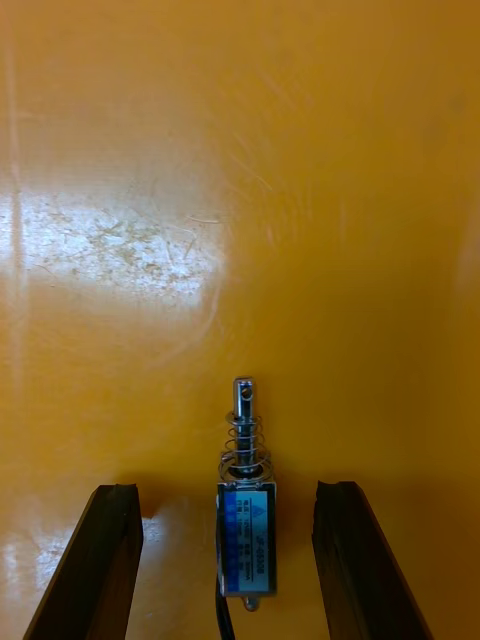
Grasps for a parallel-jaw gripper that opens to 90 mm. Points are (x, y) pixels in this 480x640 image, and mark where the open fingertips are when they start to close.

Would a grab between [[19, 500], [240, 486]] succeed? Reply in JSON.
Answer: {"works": false, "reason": "finger_hits_object"}

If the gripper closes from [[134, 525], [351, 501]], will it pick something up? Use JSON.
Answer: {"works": true}

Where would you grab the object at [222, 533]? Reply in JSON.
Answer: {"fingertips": [[173, 471], [312, 468]]}

